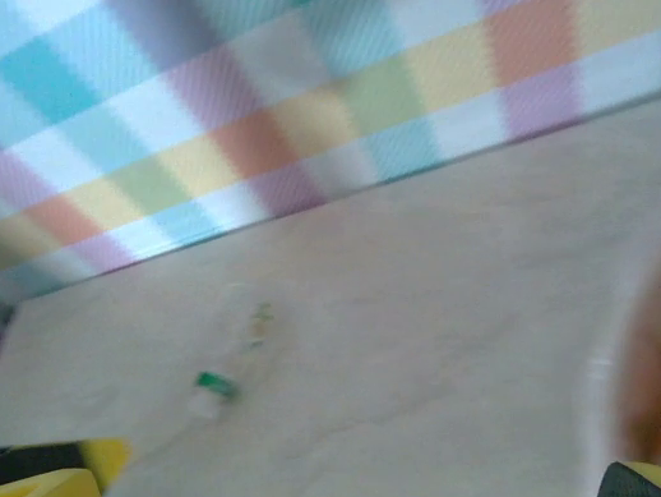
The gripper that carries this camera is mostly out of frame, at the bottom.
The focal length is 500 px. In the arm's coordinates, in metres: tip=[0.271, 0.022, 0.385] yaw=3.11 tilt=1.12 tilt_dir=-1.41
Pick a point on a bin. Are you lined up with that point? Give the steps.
Bin: pixel (615, 378)
Going straight down, the gripper lands: below the image
Offset right in the image ≈ 0.062 m
Offset up in the image ≈ 0.048 m
Image right, in the arm's axes = (cos(yaw), sin(yaw)) = (cos(3.11), sin(3.11)) = (-1.000, 0.032)
Image up, in the arm's axes = (-sin(yaw), cos(yaw)) = (-0.032, -1.000)
Move = offset right · image right + offset up · image up = 0.062 · (-1.000, 0.032) + 0.048 · (-0.032, -1.000) = (-0.064, -0.046) m
Target = tip + move = (0.271, 0.022) + (-0.064, -0.046) = (0.207, -0.024) m
Length of the move = √((-0.064)² + (-0.046)²) = 0.079 m
Lined up (within 0.02 m)? 0.079 ≥ 0.02, so no
